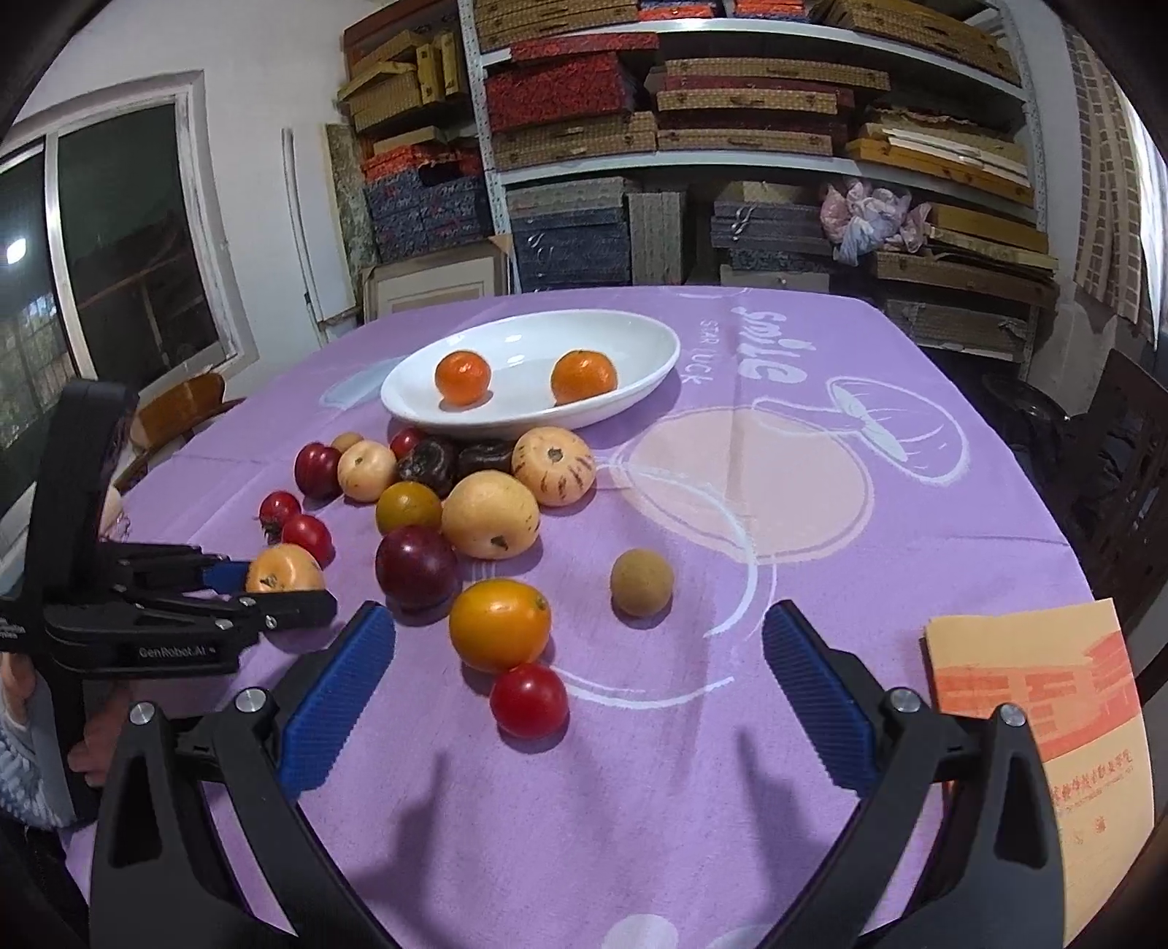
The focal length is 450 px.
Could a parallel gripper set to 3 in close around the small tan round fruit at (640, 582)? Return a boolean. true
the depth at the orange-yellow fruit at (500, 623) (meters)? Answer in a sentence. The orange-yellow fruit at (500, 623) lies at roughly 0.155 m from the camera.
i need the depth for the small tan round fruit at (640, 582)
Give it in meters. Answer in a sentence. From where the picture was taken, the small tan round fruit at (640, 582) is about 0.181 m away.
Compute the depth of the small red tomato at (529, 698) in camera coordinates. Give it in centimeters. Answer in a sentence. From the viewpoint of this photo, the small red tomato at (529, 698) is 13.8 cm away.
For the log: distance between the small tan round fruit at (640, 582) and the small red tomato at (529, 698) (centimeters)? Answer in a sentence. The small red tomato at (529, 698) lies at a distance from the small tan round fruit at (640, 582) of about 6.8 cm.
